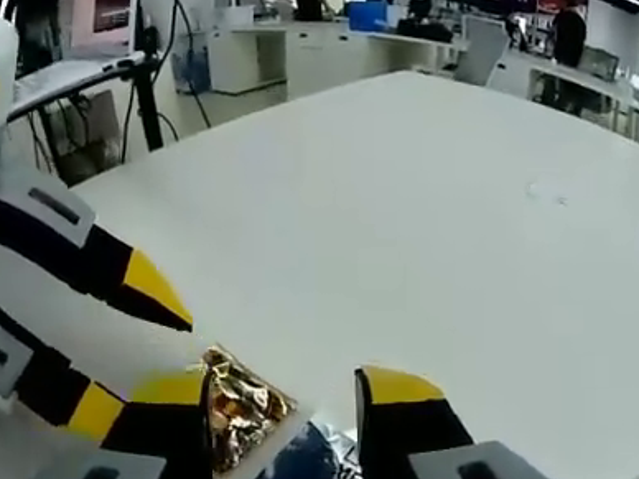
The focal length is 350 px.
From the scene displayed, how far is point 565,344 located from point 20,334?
300mm

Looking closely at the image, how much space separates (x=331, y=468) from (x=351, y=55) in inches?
102.01

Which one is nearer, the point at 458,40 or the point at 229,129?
the point at 229,129

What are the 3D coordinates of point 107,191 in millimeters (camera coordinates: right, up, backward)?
(-246, 54, -350)

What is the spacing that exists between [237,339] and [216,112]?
10.035 ft

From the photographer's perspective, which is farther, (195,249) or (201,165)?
(201,165)

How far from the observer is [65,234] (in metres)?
0.118

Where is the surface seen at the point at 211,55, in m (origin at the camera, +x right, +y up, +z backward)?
(-1.100, 1.929, -3.152)

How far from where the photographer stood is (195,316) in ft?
0.714

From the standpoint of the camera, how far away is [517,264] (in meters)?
0.260

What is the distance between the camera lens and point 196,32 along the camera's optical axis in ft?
10.215

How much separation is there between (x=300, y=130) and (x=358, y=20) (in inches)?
93.02

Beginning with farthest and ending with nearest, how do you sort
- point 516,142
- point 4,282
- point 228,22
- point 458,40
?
point 228,22 → point 458,40 → point 516,142 → point 4,282

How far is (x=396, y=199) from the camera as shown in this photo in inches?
13.26

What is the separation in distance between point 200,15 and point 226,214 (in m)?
3.826

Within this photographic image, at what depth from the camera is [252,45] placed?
3.168m

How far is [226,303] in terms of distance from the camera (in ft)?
0.747

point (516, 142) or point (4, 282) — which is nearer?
point (4, 282)

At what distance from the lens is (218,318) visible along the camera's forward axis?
0.217 metres

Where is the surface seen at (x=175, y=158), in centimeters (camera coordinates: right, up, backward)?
(-18.8, 10.5, -42.0)

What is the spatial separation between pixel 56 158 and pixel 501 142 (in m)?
1.642

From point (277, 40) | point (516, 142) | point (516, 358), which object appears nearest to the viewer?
point (516, 358)

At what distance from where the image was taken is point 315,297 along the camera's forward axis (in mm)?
235
